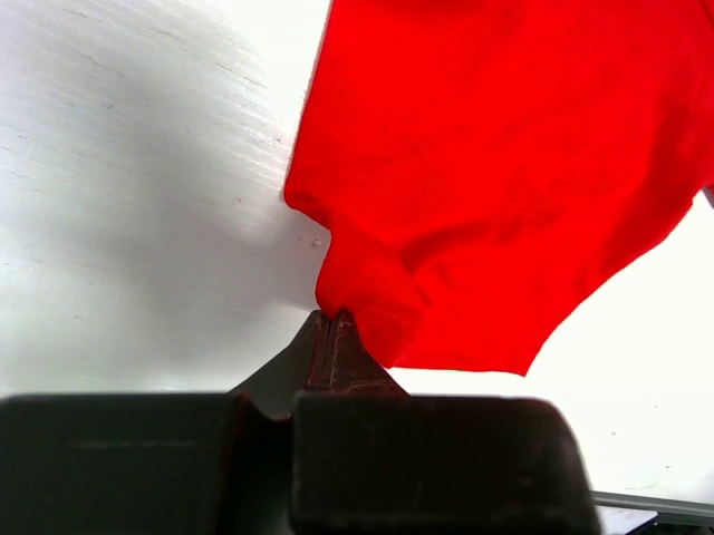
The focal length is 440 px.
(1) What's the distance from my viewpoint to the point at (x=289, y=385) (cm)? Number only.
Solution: 8.3
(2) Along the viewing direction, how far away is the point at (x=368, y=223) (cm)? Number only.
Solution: 16.6
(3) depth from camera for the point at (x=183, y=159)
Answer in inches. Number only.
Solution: 5.6
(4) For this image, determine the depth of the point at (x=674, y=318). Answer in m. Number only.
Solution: 0.248
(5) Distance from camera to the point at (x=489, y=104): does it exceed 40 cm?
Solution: no
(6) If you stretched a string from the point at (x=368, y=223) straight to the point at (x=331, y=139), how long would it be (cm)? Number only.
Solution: 3.5
